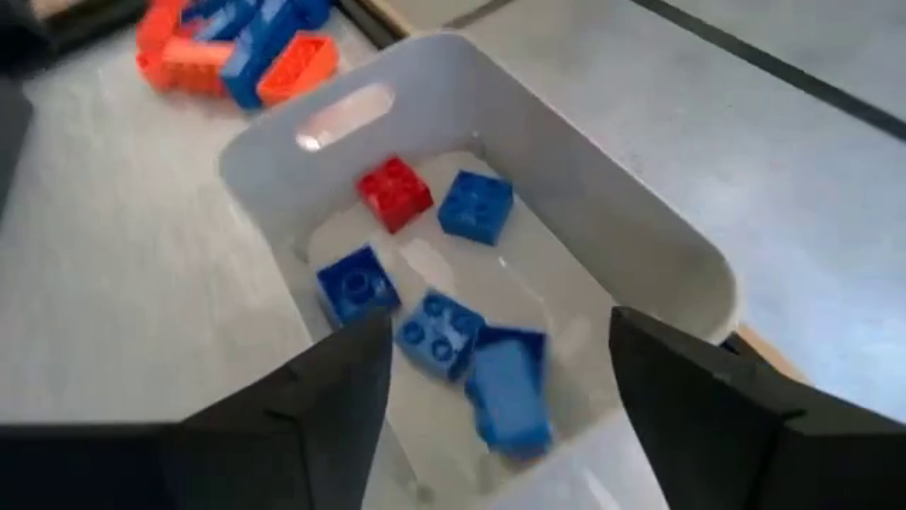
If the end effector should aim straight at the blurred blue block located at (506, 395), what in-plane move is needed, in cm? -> The offset is 1 centimeter to the right and 6 centimeters down.
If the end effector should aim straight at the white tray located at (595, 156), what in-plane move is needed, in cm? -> The offset is 4 centimeters to the right and 3 centimeters up.
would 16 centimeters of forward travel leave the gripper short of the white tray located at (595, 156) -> No
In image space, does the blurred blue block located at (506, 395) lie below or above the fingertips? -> The blurred blue block located at (506, 395) appears below the fingertips in the photo.
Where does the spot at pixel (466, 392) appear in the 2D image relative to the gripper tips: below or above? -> In the 2D image, the spot at pixel (466, 392) is below the gripper tips.
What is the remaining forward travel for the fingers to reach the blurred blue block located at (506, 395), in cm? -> Around 6 centimeters to go.
